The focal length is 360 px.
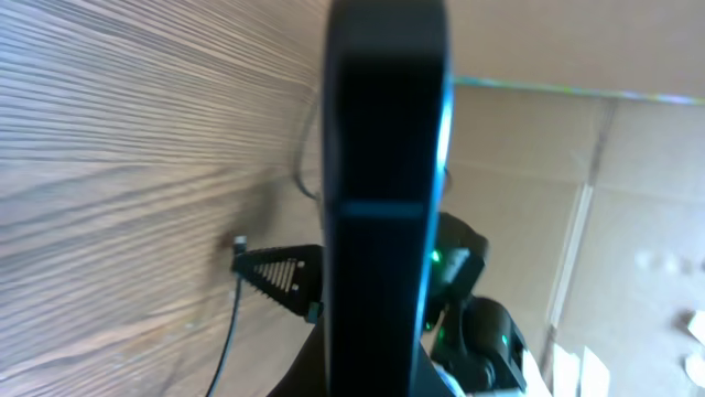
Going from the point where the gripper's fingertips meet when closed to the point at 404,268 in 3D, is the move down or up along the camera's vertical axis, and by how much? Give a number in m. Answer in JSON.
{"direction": "up", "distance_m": 0.024}

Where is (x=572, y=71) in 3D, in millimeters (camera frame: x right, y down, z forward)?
(450, -263, 729)

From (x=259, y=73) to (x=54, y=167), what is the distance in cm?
20.1

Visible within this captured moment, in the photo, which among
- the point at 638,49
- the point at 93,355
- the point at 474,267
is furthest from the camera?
the point at 638,49

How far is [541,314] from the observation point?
0.949 m

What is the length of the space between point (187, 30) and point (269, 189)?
0.183m

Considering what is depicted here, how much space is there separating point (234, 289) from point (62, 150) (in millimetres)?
218

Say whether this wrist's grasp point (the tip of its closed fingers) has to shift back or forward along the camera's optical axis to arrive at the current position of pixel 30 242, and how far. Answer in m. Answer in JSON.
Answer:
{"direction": "forward", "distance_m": 0.108}

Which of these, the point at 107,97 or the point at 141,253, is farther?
the point at 141,253

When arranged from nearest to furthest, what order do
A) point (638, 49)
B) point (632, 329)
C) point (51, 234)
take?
point (51, 234) < point (638, 49) < point (632, 329)

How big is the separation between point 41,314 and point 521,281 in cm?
99.7

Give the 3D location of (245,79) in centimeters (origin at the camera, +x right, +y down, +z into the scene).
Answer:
(-10.3, -11.3, 34.0)

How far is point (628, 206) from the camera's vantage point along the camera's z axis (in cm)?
85.5

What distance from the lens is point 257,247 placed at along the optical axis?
40.7cm

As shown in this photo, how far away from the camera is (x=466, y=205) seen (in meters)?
1.003

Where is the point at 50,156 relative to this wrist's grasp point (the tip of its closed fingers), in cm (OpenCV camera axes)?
(-17.4, -5.9, 11.0)

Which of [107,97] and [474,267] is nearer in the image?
[107,97]

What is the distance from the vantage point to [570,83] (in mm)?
814

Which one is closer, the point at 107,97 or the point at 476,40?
the point at 107,97

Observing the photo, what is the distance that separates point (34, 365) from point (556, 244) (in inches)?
39.69

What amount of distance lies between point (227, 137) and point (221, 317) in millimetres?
186

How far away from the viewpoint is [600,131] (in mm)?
865

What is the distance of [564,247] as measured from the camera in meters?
0.915

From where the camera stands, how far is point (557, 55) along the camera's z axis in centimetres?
64.8

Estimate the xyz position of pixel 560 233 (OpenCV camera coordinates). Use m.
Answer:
(0.533, 0.088, 0.917)

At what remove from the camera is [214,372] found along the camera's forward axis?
1.240 feet

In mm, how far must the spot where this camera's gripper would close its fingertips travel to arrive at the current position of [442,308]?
278
